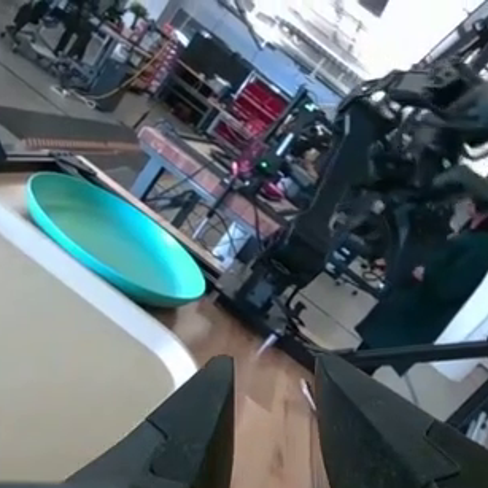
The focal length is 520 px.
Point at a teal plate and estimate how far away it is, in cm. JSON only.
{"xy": [108, 236], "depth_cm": 69.8}
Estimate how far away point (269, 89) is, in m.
4.69
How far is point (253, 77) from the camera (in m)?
4.69
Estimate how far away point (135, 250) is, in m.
0.71
